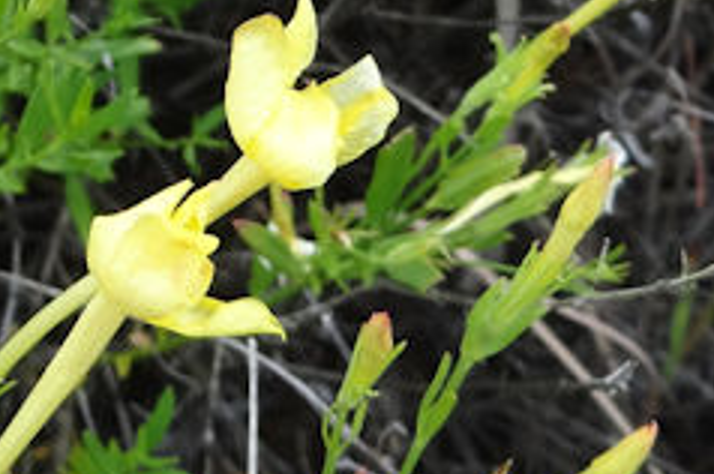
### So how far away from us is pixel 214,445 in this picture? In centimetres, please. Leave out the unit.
37.1

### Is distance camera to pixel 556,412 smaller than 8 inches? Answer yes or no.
No.

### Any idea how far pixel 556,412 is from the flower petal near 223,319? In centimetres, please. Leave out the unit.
16.6

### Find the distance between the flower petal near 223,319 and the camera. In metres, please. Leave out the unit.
0.229

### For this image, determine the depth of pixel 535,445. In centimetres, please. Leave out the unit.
38.8

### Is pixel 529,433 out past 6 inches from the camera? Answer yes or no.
Yes.

